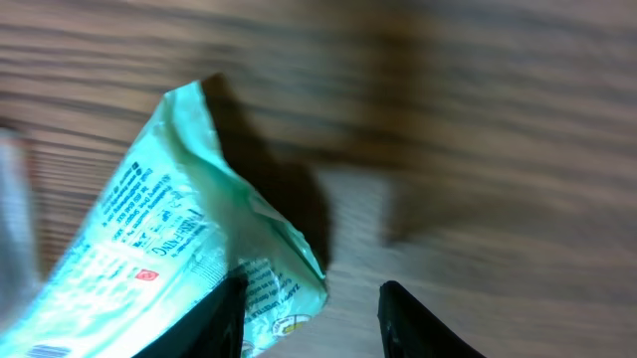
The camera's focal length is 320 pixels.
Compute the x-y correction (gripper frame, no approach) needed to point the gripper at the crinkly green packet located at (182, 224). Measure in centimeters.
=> You'd move 3.8 centimeters left and 2.1 centimeters up.
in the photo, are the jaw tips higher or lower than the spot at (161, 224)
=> The jaw tips are lower in the photo.
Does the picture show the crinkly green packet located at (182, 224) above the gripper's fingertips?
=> Yes.
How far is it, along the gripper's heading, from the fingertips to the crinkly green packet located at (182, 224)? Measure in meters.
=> Estimated 0.006 meters.
